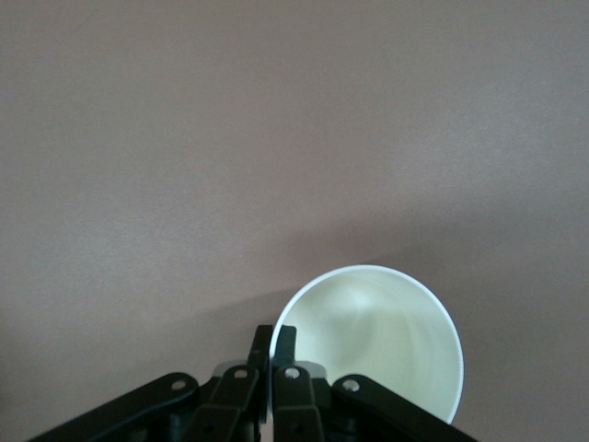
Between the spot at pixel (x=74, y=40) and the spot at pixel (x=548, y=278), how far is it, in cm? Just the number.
36.8
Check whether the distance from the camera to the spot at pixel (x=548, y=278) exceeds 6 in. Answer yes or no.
Yes
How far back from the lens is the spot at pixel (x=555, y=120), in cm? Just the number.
25.1
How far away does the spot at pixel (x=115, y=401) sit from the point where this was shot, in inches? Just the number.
4.1
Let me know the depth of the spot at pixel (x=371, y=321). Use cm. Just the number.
20.9
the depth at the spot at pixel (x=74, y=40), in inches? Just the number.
9.6
